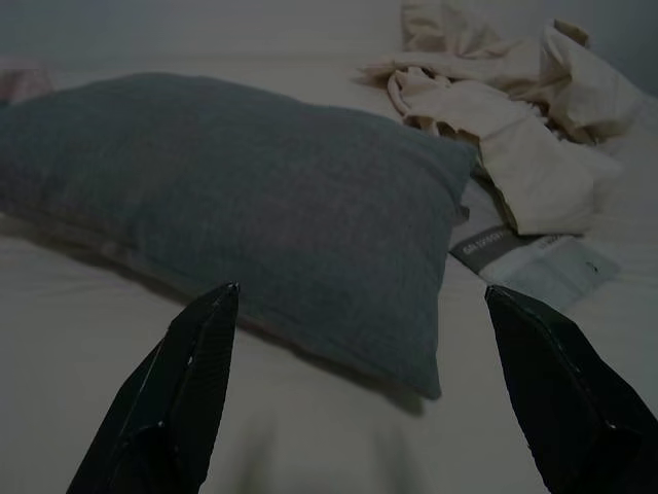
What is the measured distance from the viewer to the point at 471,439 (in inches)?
11.04

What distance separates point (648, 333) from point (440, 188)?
228 mm

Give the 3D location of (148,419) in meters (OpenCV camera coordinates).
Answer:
(-0.029, 0.028, 0.066)

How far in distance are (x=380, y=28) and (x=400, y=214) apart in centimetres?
68.6

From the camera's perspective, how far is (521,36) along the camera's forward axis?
0.868 metres

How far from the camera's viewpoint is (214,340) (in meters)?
0.092

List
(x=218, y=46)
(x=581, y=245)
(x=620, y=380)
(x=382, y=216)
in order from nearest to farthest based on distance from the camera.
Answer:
(x=620, y=380) → (x=382, y=216) → (x=581, y=245) → (x=218, y=46)

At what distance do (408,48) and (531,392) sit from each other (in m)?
0.860

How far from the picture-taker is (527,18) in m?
0.846

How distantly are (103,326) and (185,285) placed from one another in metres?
0.085

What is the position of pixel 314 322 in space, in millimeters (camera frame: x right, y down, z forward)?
(-9, 52, 268)

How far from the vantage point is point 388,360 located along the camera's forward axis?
0.849 ft

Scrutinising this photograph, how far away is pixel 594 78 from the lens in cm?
48.6

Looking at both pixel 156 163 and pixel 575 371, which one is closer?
pixel 575 371

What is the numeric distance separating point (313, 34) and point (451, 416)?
78.2 cm

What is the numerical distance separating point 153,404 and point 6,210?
36.4 cm

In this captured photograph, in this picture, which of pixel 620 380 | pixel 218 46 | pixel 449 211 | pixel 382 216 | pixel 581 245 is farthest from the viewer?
pixel 218 46

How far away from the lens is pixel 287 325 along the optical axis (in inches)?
11.06

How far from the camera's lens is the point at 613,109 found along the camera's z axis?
0.490 m

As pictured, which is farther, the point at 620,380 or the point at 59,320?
the point at 59,320

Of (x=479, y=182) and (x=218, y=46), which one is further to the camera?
(x=218, y=46)

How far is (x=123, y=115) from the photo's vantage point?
325mm

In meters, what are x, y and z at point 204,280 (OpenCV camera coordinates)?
(-0.086, 0.027, 0.286)
